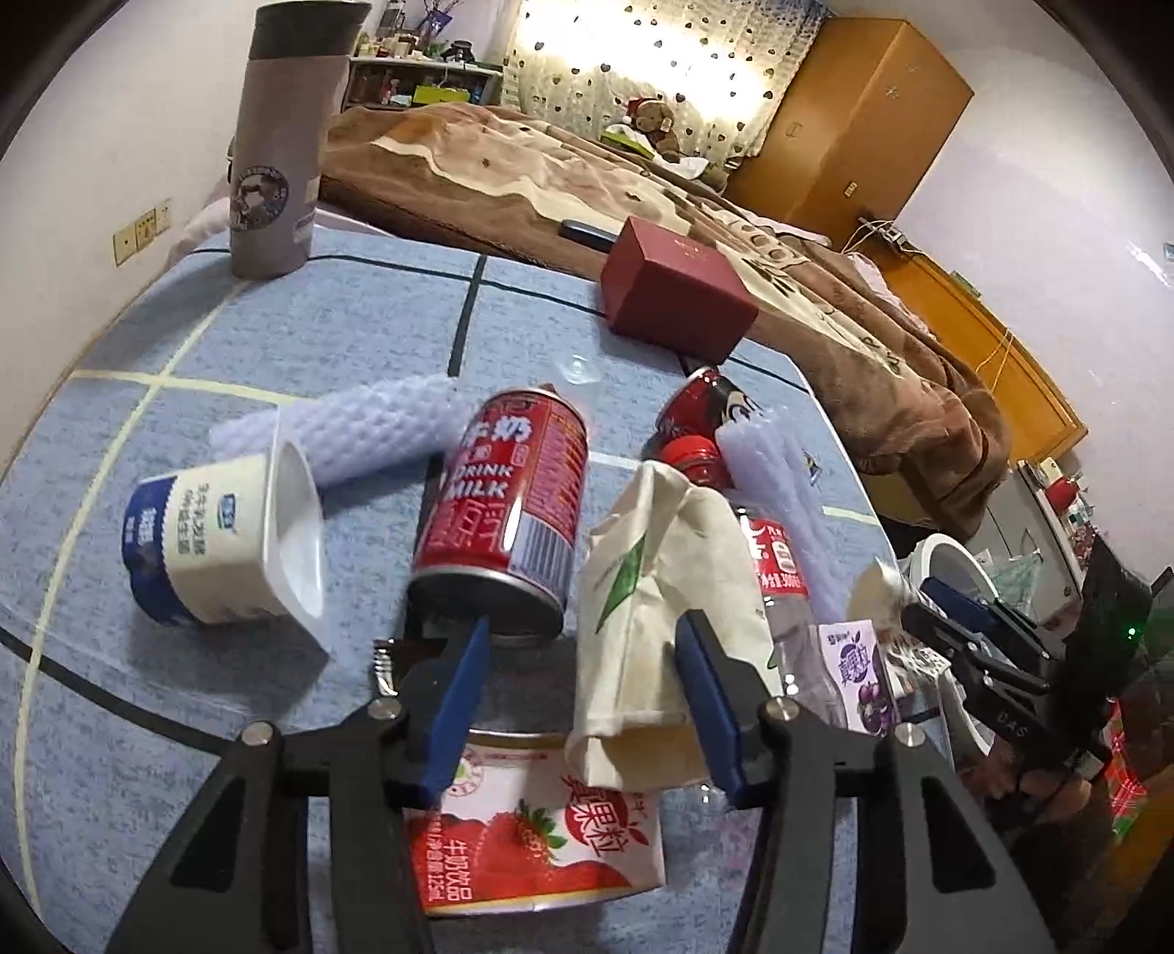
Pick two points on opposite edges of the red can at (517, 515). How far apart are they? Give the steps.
Actual size ≈ 4.5 cm
Opposite edges: (437, 501), (577, 526)
Size in pixels = √((577 - 437)² + (526 - 501)²) = 142 px
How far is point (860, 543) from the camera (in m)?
0.275
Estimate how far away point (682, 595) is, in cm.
11.9
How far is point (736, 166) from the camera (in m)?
1.891
